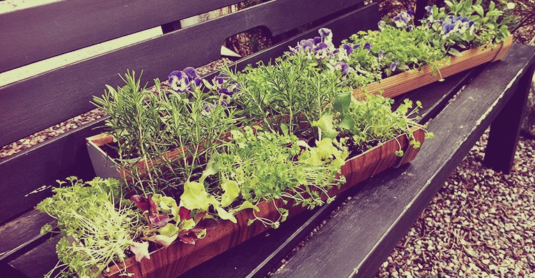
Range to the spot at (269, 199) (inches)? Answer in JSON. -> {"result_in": 29.2}
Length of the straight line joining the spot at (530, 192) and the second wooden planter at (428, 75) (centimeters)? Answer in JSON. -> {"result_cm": 58.5}
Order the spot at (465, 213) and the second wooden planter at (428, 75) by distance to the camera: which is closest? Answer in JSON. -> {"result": "second wooden planter at (428, 75)"}
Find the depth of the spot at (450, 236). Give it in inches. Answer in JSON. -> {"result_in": 54.4}
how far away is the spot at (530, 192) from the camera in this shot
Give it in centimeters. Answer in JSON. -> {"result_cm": 154.3}
